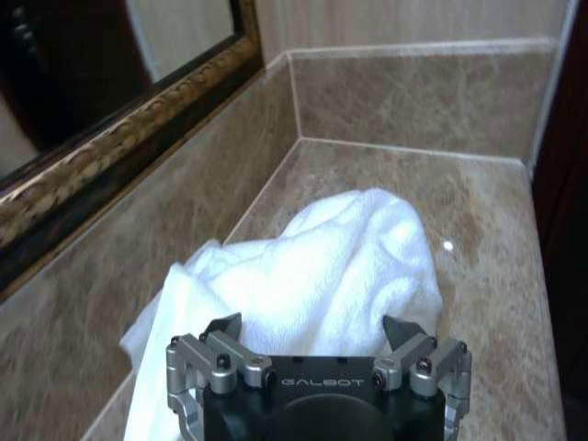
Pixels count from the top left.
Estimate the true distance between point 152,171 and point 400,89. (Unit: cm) 36.1
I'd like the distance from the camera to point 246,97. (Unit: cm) 42.3
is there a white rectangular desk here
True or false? False.
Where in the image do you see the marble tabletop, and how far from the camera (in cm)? 478,211, 38.3 centimeters
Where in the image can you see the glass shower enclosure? Not in view.
